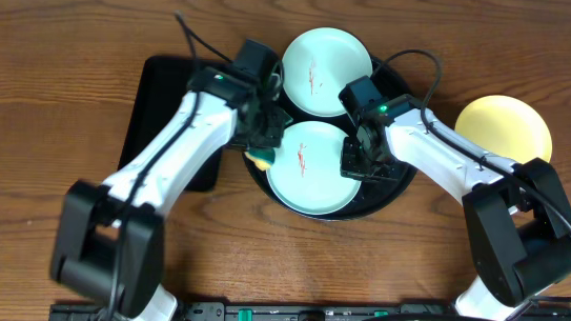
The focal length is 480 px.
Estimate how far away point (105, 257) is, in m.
0.462
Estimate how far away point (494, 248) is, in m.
0.453
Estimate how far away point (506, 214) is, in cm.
45.6
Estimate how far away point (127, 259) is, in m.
0.434
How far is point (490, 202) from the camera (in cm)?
45.5
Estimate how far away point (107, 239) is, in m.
0.485
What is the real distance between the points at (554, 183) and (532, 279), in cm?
9.4
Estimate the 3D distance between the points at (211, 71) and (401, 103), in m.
0.260
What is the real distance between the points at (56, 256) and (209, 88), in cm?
24.6
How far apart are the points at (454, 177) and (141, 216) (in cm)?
32.4
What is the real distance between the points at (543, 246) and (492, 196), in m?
0.074
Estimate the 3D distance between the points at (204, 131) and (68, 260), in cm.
18.6
